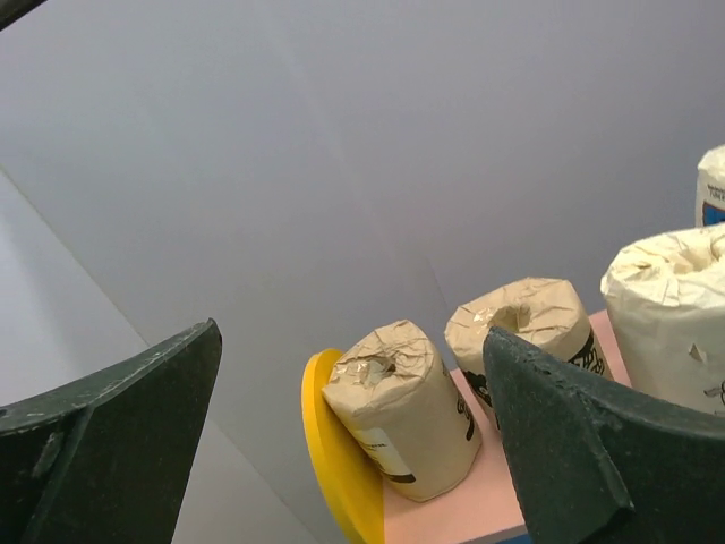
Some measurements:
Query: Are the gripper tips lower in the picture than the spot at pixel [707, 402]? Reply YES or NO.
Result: NO.
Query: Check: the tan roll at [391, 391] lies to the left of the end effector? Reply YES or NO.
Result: NO.
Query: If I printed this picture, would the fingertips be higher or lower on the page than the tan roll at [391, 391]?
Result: Higher.
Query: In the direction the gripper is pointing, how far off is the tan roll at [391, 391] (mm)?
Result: 61
